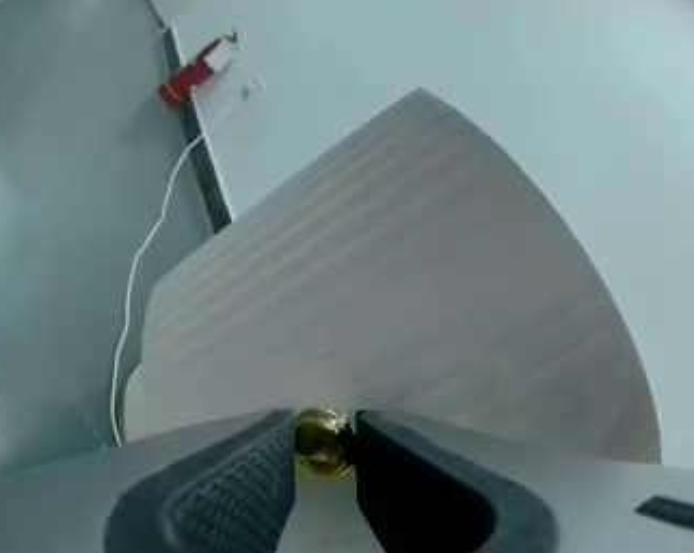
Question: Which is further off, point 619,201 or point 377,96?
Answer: Point 377,96.

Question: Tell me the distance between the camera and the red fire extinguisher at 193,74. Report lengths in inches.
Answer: Close to 48.7 inches.

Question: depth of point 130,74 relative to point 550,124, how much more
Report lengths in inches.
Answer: Close to 11.3 inches.

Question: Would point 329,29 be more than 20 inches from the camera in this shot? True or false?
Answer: true

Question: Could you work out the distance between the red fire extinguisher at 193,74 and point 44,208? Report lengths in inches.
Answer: That's roughly 40.3 inches.

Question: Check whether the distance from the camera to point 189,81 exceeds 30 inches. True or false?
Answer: true

